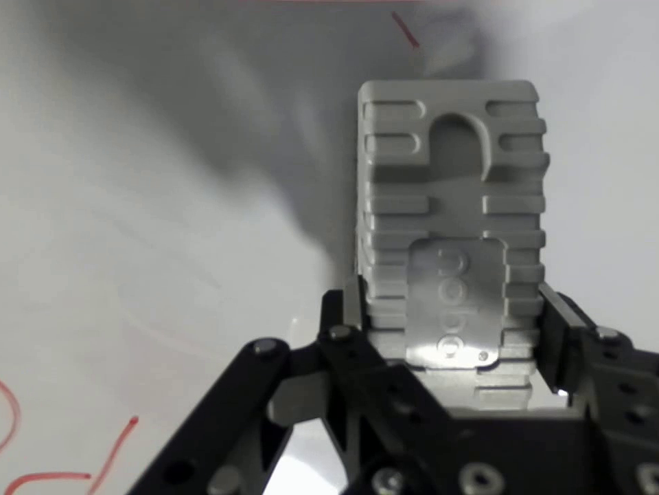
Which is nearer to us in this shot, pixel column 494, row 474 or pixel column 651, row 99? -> pixel column 494, row 474
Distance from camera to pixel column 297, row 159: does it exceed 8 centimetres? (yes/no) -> yes
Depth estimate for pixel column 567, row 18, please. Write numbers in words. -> eighteen centimetres
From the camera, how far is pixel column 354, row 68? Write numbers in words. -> seventeen centimetres
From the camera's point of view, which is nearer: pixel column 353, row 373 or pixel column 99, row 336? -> pixel column 353, row 373
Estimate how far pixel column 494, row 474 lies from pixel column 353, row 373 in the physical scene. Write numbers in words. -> four centimetres
